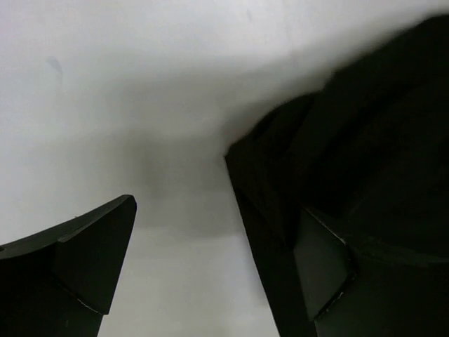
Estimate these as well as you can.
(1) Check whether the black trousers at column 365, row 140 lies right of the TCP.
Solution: Yes.
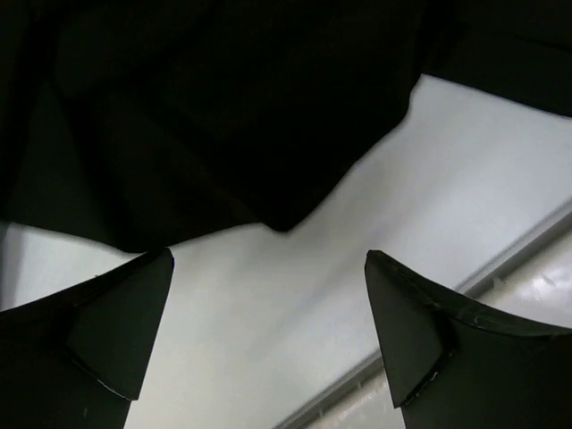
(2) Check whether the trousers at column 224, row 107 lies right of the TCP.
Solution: No.
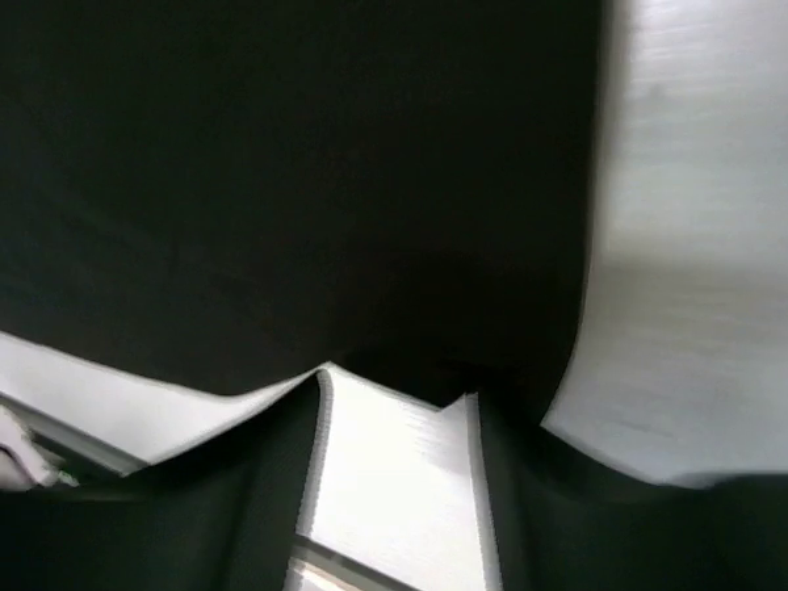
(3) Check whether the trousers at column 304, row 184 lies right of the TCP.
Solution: No.
